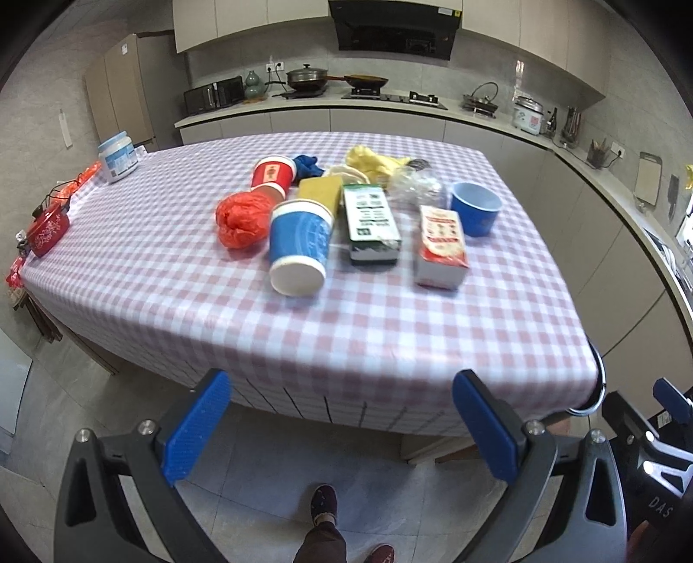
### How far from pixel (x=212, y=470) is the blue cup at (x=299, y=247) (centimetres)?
107.4

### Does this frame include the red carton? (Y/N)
Y.

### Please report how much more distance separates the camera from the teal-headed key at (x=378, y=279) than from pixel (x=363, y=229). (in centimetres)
Not in this picture.

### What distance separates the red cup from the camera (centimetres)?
34.7

